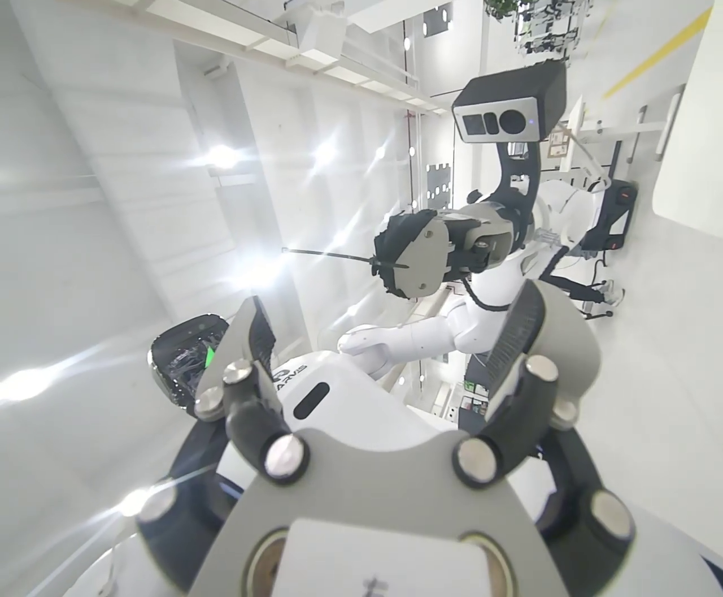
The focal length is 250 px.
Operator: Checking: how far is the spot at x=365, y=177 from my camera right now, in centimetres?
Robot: 634.3 centimetres
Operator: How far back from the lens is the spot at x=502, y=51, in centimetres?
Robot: 560.1 centimetres
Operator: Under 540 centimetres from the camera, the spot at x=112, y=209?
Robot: yes
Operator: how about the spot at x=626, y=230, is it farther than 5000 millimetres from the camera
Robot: no
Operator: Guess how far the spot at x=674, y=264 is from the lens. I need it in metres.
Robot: 1.669 metres
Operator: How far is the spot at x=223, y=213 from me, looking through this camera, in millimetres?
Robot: 4203 millimetres
